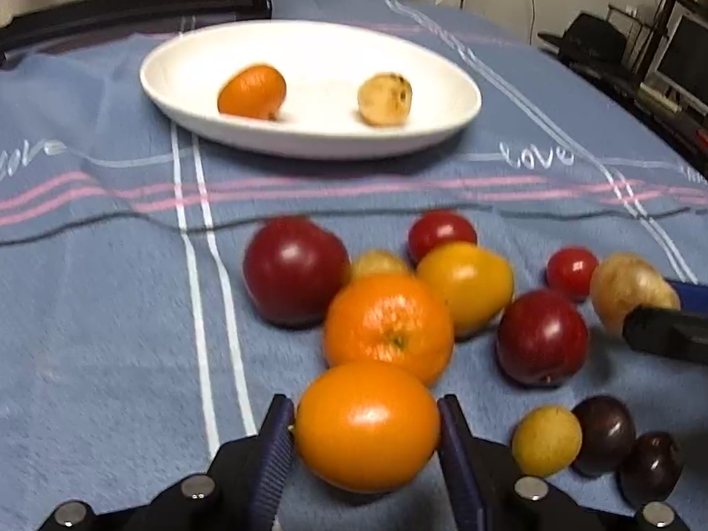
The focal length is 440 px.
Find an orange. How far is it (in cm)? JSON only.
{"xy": [364, 433], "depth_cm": 10.0}
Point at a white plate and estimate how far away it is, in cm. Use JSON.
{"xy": [325, 64], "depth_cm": 35.6}
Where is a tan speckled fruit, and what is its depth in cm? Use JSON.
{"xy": [384, 96], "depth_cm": 26.4}
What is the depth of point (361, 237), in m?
0.215
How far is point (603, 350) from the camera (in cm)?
19.4
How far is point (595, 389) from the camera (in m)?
0.177
